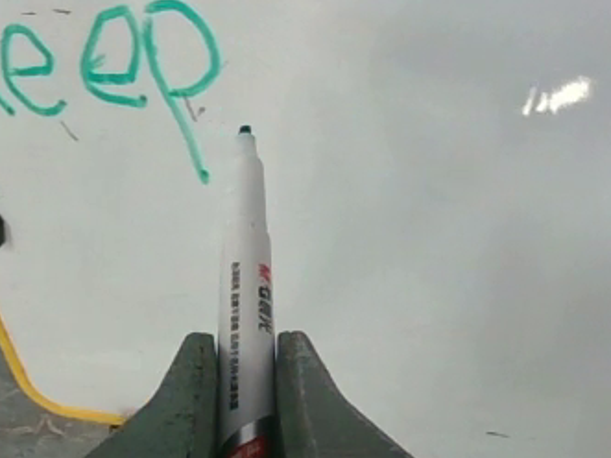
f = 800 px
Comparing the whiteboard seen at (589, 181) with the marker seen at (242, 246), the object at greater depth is the whiteboard.
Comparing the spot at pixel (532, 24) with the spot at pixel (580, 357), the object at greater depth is the spot at pixel (580, 357).
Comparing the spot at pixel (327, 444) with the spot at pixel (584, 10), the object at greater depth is the spot at pixel (584, 10).
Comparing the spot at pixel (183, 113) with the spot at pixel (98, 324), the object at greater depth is the spot at pixel (98, 324).
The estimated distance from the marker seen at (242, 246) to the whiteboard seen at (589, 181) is 11 cm.
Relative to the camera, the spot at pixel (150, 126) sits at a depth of 24 cm.
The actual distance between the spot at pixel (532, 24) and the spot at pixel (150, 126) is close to 11 cm.
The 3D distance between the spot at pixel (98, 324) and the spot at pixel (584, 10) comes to 21 cm.
